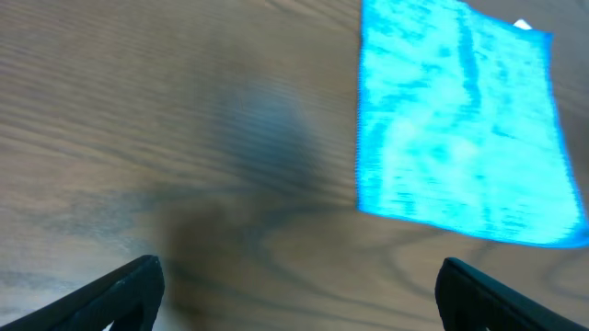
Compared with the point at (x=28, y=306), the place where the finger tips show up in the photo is higher.
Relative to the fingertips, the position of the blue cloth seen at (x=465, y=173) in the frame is higher.
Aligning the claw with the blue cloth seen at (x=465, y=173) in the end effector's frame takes 0.174 meters to the right and 0.069 meters down.
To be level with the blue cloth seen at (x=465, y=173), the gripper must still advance 0.201 meters.
